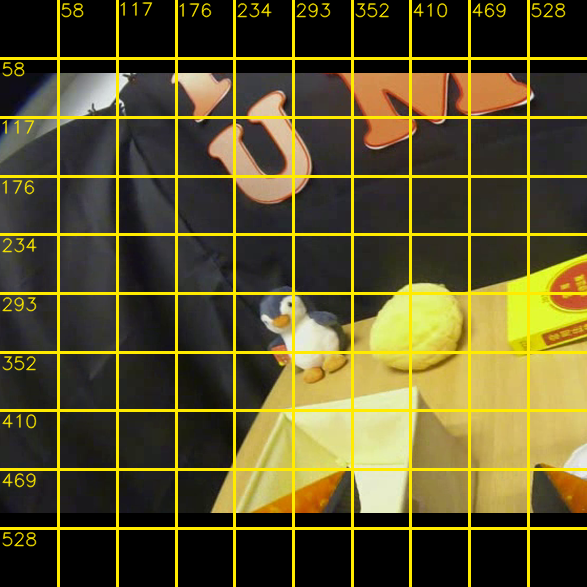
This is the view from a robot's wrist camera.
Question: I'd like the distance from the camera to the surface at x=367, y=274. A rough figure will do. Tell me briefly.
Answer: About 87 cm from the camera.

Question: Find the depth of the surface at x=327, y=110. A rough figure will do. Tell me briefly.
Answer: Roughly 67 cm.

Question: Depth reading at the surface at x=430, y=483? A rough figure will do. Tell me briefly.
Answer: Around 22 cm.

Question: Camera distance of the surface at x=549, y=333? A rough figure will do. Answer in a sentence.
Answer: The camera is 37 cm from the surface at x=549, y=333.

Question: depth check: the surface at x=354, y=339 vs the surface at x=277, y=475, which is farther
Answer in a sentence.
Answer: The surface at x=354, y=339 is further away.

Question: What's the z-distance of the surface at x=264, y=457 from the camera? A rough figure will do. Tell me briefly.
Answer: Maybe 35 cm.

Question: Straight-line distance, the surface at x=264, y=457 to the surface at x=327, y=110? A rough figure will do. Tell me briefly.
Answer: Estimated: 74 cm.

